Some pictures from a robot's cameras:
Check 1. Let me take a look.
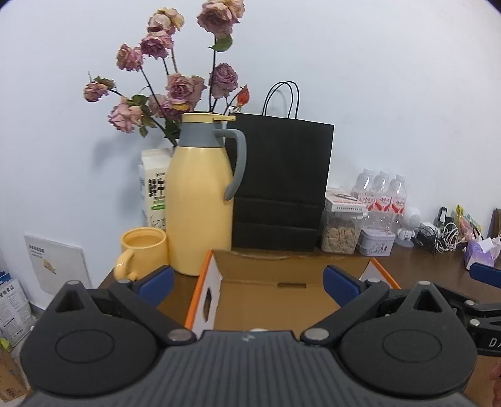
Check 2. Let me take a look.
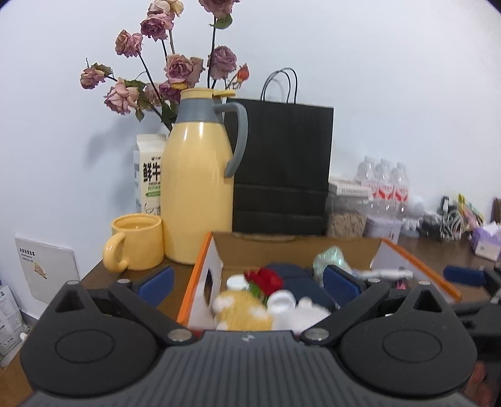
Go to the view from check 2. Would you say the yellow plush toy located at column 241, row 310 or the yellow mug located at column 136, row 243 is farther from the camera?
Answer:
the yellow mug
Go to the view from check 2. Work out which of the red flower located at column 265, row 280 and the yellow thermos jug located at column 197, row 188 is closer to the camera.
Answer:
the red flower
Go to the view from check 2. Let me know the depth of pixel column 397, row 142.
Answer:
0.619 meters
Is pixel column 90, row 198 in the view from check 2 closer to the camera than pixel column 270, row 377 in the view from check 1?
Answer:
no
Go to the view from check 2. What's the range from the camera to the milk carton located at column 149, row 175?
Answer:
0.449 meters
